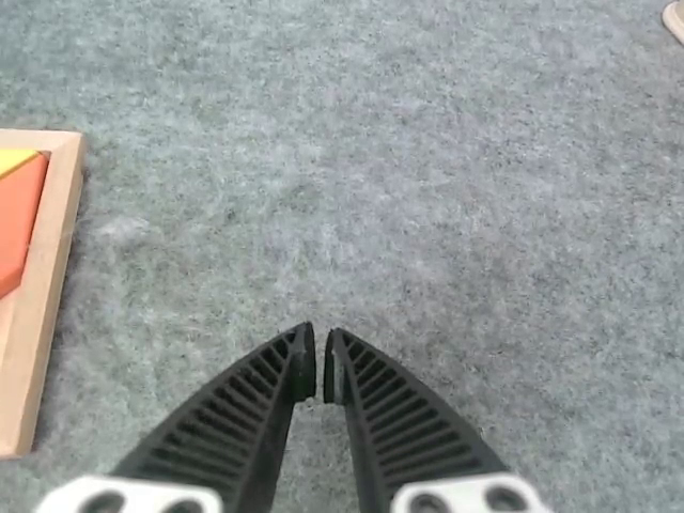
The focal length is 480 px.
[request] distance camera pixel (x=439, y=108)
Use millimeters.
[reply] Looks like 229 mm.
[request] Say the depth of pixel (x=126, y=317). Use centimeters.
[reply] Close to 17.1 cm.
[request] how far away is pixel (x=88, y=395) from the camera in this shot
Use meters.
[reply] Estimated at 0.159 m.
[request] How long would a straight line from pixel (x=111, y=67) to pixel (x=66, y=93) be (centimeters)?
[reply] Around 2.2 cm.
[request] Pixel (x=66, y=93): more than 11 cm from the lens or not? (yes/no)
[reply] yes
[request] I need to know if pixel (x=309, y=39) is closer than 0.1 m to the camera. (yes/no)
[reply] no
